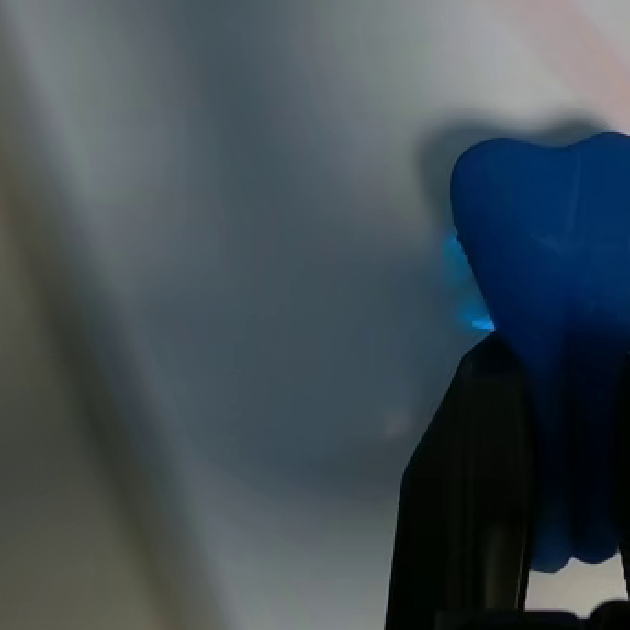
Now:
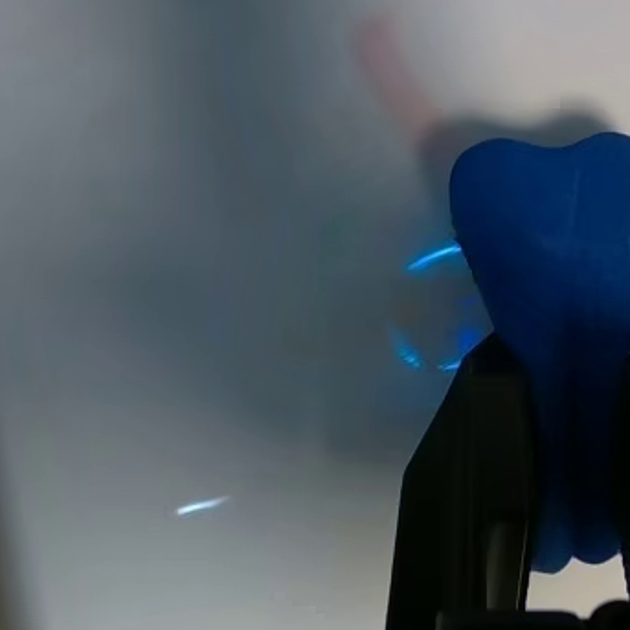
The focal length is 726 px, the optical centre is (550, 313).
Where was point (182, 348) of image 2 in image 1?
[223, 346]
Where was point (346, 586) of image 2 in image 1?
hidden
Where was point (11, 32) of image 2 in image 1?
[27, 70]
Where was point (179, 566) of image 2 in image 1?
[250, 561]
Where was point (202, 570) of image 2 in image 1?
[273, 562]
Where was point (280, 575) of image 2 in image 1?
[347, 558]
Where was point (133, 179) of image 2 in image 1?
[155, 190]
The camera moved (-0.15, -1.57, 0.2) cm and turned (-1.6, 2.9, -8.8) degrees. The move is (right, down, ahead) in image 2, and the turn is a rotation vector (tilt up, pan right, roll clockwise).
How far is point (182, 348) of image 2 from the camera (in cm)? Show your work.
In image 1: (223, 346)
Lens distortion: small
With the camera's turn undone = (223, 346) rotated by (1.6, -2.9, 8.8) degrees = (178, 272)
Shift in y = 272 - 348 = -76 px
Pixels from centre = 272 - 313 = -41 px
Depth = (focal length * move down - pixels from centre * move ahead) / shift = (726 * (-1.57) - (-41) * 0.2) / (-76) = (-1139.82 - (-8.2)) / (-76) = -1131.62 / (-76) = 14.9 cm
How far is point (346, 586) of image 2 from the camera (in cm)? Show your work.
In image 1: hidden, so can't triangulate
Estimated depth ~ 16.0 cm
